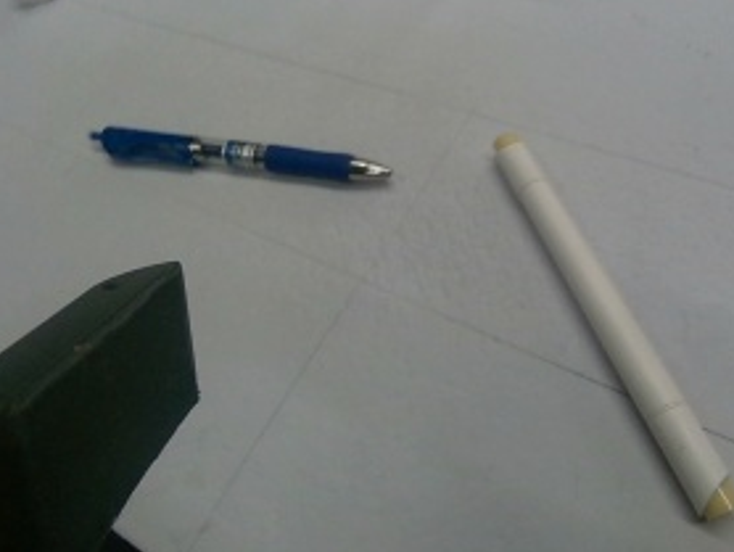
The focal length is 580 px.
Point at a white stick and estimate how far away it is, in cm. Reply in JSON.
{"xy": [700, 468], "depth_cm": 16.3}
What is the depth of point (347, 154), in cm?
23.7
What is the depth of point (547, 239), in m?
0.211
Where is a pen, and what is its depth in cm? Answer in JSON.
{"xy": [133, 146], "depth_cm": 25.9}
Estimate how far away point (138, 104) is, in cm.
28.9
